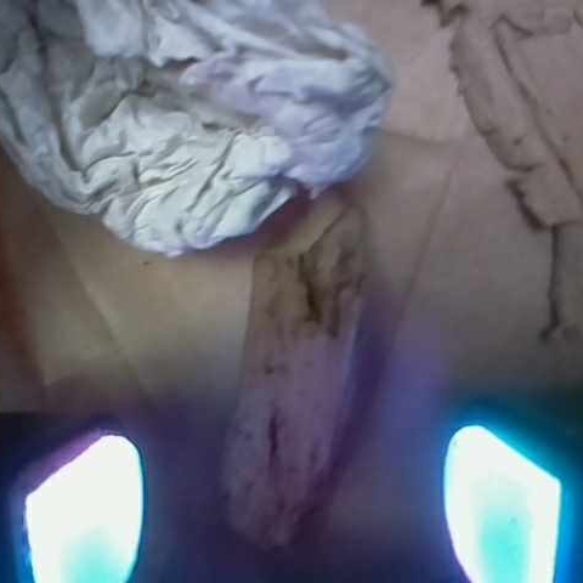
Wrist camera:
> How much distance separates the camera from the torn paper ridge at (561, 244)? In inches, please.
The depth is 3 inches.
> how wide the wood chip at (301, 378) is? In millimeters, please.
That'd be about 21 millimeters.
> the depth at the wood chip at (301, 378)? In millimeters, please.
About 70 millimeters from the camera.
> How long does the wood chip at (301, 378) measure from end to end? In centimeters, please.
That's around 6 centimeters.
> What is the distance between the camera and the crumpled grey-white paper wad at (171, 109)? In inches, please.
Depth: 2 inches.
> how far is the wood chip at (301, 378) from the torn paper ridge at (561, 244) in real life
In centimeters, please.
roughly 5 centimeters
